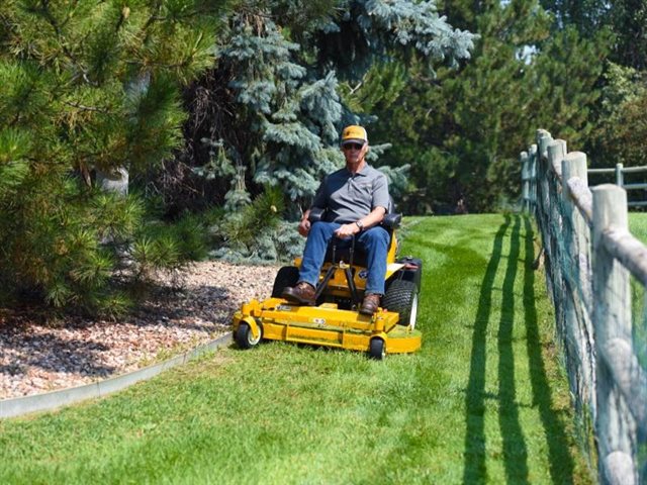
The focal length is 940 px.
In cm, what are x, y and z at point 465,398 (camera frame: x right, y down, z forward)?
(80, 89, 532)

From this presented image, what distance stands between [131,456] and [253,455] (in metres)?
0.57

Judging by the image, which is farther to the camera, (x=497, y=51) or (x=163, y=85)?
(x=497, y=51)

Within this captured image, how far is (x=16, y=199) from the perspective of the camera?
18.2ft

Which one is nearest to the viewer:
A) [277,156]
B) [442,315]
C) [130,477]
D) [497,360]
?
[130,477]

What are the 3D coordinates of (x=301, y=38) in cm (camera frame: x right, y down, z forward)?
(-25, -234, 1078)

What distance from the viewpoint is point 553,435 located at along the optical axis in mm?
4680

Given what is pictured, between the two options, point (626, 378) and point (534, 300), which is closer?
point (626, 378)

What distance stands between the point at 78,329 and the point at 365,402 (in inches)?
97.4

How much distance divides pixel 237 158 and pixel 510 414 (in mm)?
6286

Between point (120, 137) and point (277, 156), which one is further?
point (277, 156)

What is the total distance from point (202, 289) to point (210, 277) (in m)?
0.68

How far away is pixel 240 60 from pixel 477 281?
3403mm

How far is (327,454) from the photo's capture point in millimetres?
4414

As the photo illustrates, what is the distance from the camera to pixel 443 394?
17.7ft

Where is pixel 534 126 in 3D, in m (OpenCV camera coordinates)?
(5.43, -2.98, 24.22)

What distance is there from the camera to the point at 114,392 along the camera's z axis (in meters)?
5.55

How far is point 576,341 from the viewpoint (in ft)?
16.2

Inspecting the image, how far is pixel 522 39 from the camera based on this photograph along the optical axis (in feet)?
82.3

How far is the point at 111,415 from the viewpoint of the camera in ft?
16.5

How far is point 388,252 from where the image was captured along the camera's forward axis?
6.84 meters

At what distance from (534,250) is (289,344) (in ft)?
17.2

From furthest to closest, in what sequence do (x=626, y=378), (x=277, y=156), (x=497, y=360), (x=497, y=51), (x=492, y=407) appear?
(x=497, y=51) → (x=277, y=156) → (x=497, y=360) → (x=492, y=407) → (x=626, y=378)
